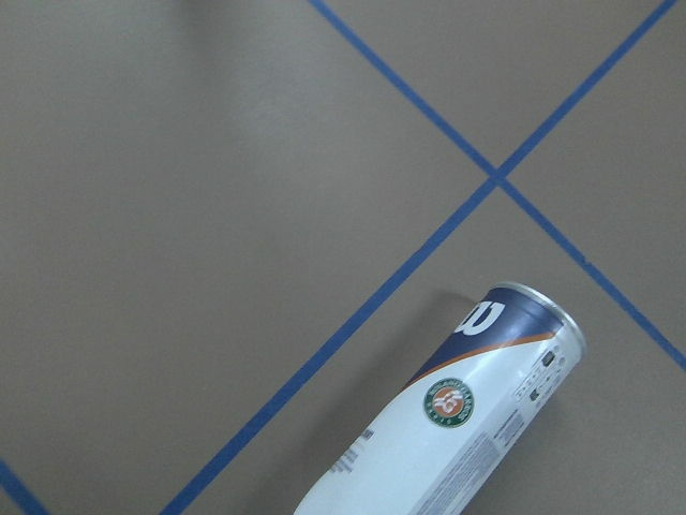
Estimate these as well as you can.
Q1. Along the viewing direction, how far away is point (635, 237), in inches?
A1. 16.9 inches

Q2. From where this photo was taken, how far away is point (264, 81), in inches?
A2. 16.2 inches

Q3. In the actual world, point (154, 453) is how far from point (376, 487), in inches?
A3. 6.1 inches

